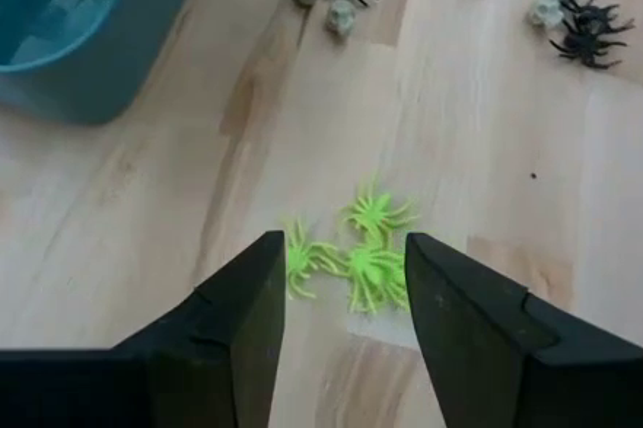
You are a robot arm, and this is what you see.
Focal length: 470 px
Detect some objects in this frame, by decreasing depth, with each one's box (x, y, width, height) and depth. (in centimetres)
- black plastic spider: [550, 20, 77, 50]; 21.9 cm
- green plastic spider: [344, 181, 73, 64]; 18.9 cm
- green plastic spider: [286, 221, 55, 77]; 18.2 cm
- green plastic spider: [341, 234, 67, 79]; 18.0 cm

